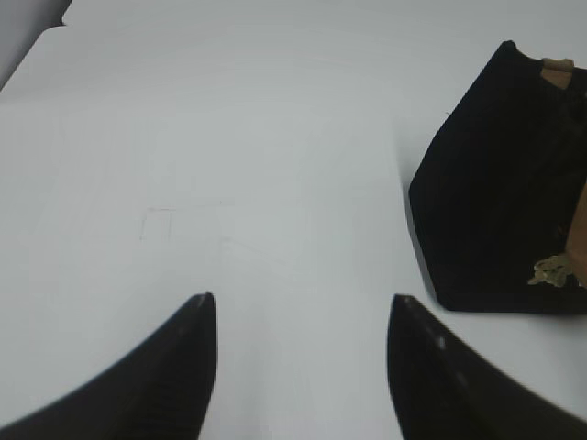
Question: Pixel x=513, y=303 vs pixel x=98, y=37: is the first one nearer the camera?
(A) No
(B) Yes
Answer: B

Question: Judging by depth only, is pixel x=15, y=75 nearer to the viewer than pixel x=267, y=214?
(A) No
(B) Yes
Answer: A

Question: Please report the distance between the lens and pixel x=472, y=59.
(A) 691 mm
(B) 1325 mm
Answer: A

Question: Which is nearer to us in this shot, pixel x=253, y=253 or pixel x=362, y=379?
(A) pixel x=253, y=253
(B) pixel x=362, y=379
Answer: B

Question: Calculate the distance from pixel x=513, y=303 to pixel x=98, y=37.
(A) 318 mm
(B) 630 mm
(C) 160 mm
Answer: B

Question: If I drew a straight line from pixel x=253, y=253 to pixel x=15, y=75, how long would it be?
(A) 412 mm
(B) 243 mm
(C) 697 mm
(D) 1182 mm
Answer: A

